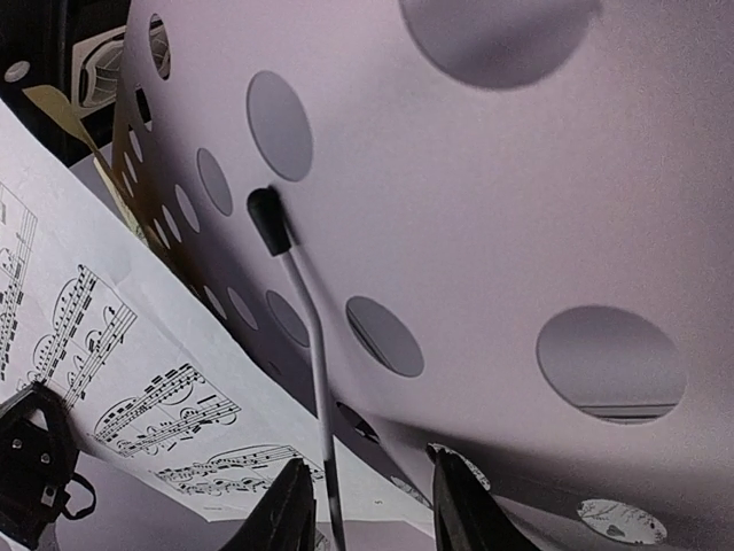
The scene depth at pixel <467, 472> is 8.1 centimetres.
Out of pixel <231, 403> and pixel <538, 476>, closest to the camera is pixel <538, 476>.
The depth of pixel <104, 300> is 10.4 centimetres.
From the viewpoint of this photo, pixel <460, 466> is 8.3 centimetres away.
The actual distance between pixel <467, 472> and pixel <487, 514> is close to 1.8 centimetres.
A string stretched from pixel <231, 403> to pixel <104, 300> would measure 5.3 centimetres.
From the viewpoint of this photo, pixel <487, 514> is 6.3 centimetres away.
